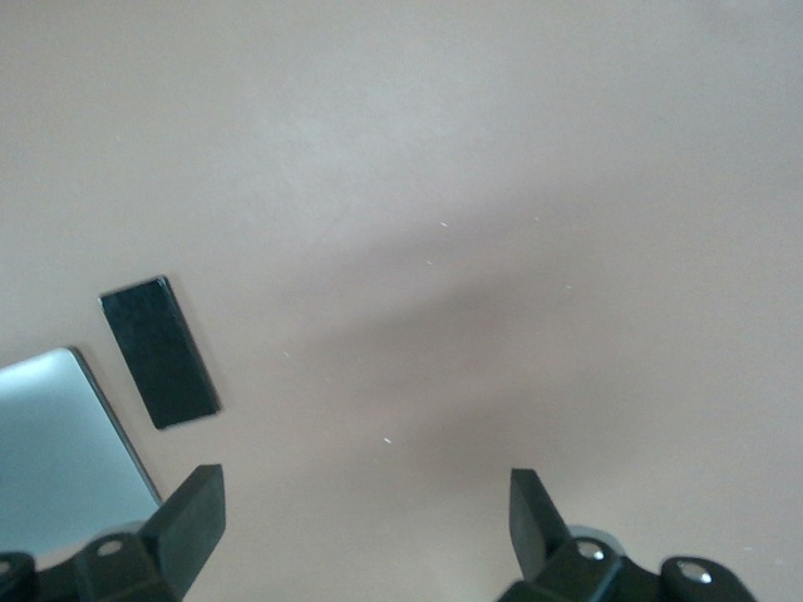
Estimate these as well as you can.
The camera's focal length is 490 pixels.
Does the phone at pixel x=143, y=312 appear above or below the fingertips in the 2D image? Above
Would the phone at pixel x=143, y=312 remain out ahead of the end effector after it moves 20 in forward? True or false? False
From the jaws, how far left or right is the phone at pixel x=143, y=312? Left by 256 mm
